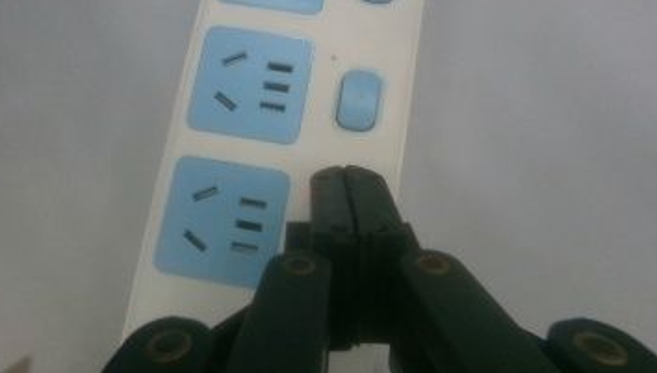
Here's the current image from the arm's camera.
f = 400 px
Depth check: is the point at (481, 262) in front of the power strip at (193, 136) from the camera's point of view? no
